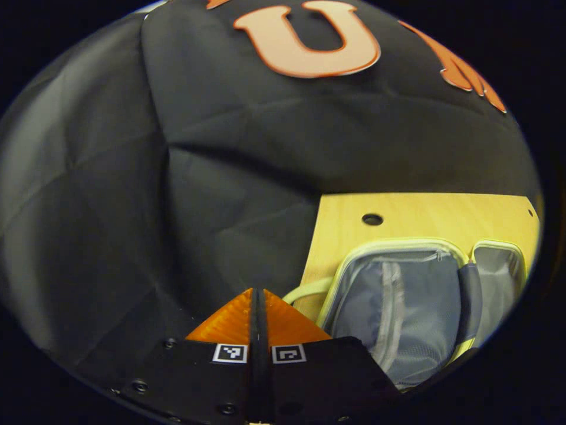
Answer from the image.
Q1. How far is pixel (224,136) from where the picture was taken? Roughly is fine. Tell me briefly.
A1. Roughly 426 millimeters.

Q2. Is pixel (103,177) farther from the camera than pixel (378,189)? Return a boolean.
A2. False

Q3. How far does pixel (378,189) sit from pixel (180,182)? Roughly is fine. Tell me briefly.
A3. ~567 millimeters

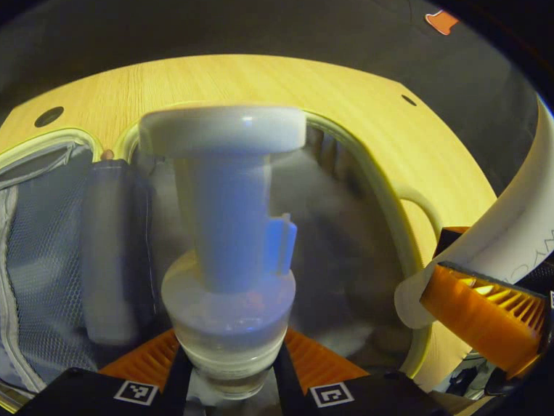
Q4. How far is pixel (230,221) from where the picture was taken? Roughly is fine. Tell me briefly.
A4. Roughly 60 millimeters.

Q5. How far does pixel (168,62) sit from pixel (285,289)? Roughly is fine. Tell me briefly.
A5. ~512 millimeters

